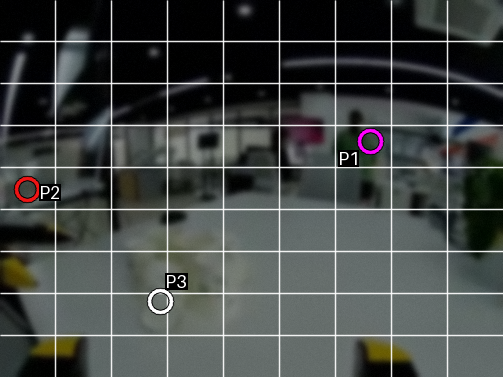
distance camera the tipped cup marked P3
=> about 0.24 m
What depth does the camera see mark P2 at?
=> about 3.62 m
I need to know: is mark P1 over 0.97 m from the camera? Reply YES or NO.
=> YES
